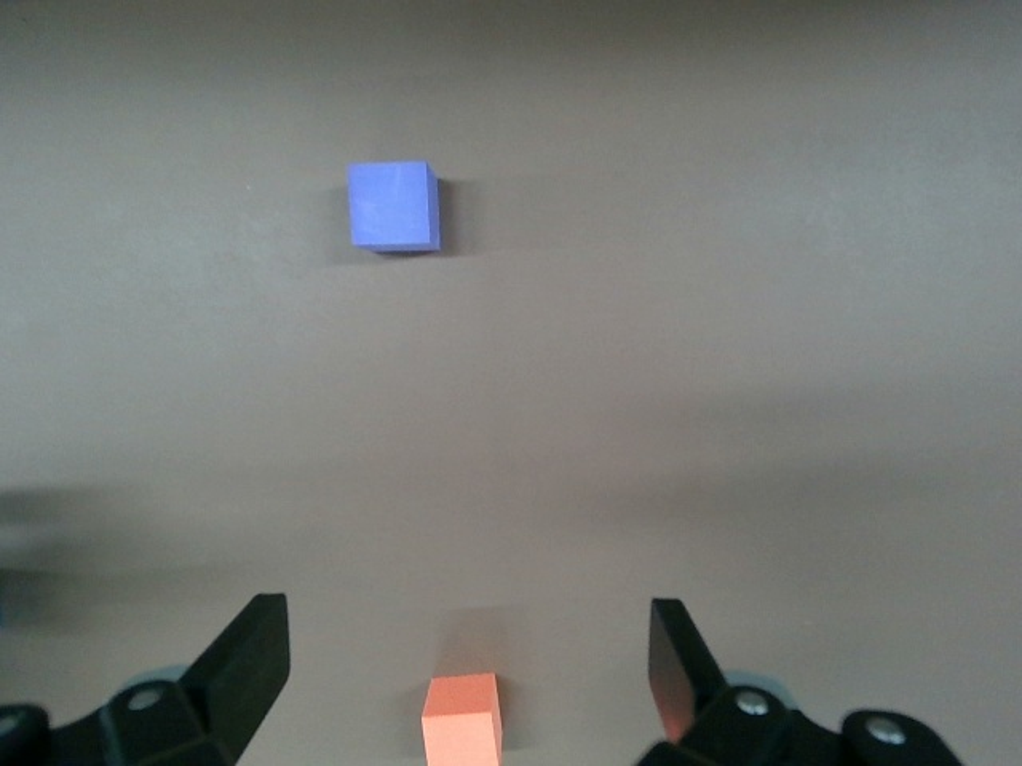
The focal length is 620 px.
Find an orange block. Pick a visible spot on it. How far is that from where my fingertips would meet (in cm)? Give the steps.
Where the fingertips would meet: pixel (474, 610), depth ≈ 16.4 cm
Orange block: pixel (463, 733), depth ≈ 52.3 cm
Ahead = object depth - fingertip depth = 52.3 - 16.4 = 35.9 cm
Right of the fingertips ≈ -3.3 cm
Down from the fingertips ≈ 23.7 cm
Total distance = √(ahead² + right² + down²) = √(35.9² + (-3.3)² + 23.7²) = 43.1 cm
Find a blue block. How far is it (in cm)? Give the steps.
Location: (392, 195)
Edge pixels: (392, 163), (395, 251)
Span in pixels = √((395 - 392)² + (251 - 163)²) = 88 px
Actual span ≈ 6.4 cm
Distance from the camera = focal length · actual span / span in pixels = 620 · 6.4 / 88 = 45.1 cm
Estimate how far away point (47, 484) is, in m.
0.552
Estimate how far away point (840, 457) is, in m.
0.547
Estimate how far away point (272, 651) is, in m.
0.142
